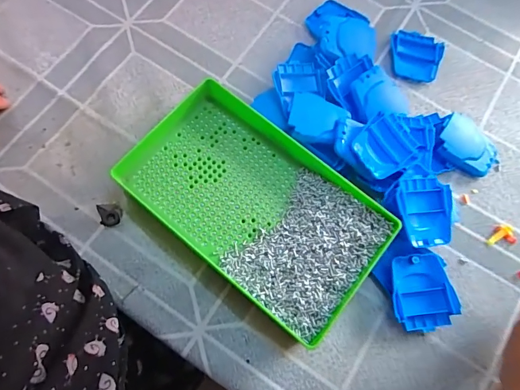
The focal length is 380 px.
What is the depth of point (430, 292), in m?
0.357
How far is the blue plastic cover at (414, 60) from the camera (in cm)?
45.3
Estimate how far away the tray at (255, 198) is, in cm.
37.1
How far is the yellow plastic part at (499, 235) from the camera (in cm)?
39.0
